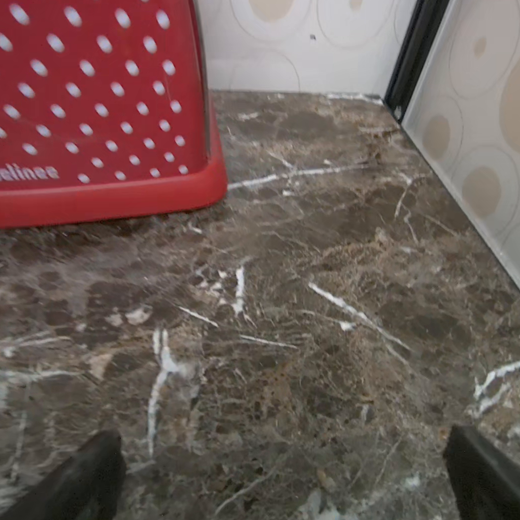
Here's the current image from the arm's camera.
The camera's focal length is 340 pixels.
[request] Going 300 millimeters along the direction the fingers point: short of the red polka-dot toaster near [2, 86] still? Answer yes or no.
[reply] no
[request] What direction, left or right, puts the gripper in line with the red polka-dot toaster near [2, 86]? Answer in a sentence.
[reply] Compared with the jaws, the red polka-dot toaster near [2, 86] is off to the left.
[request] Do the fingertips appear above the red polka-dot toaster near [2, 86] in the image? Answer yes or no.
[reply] No.
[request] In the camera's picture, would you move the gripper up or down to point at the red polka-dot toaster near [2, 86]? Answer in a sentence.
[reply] Per the wrist feed, pointing the jaws at the red polka-dot toaster near [2, 86] needs a move up.
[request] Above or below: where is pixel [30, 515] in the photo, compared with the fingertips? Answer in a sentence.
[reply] Pixel [30, 515] appears below the fingertips in the photo.
